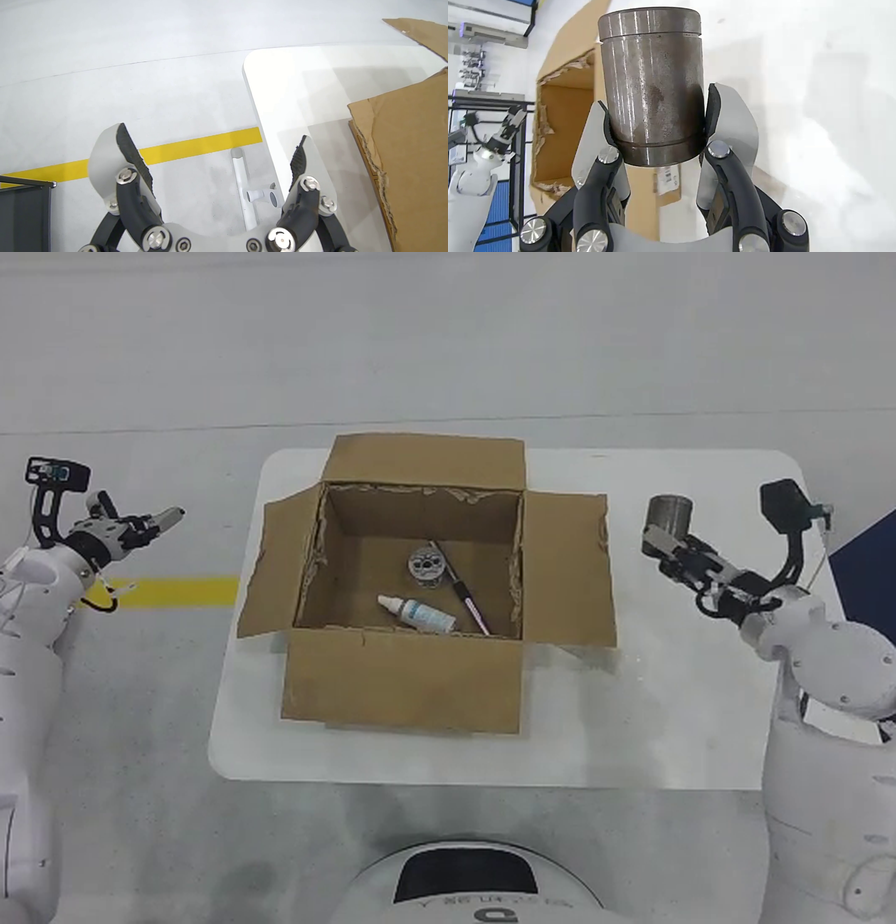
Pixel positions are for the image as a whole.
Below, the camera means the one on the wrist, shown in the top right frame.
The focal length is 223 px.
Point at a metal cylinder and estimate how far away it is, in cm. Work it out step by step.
Pixel: (650, 75)
Edges: (647, 8), (663, 166)
Size in the image = √((663 − 647)² + (166 − 8)²) = 159 px
True size ≈ 7.1 cm
Depth = focal length × true size / size in the image = 223 × 7.1 / 159 = 10.0 cm
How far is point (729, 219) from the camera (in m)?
0.073
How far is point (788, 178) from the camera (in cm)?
26.4
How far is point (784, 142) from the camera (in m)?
0.272
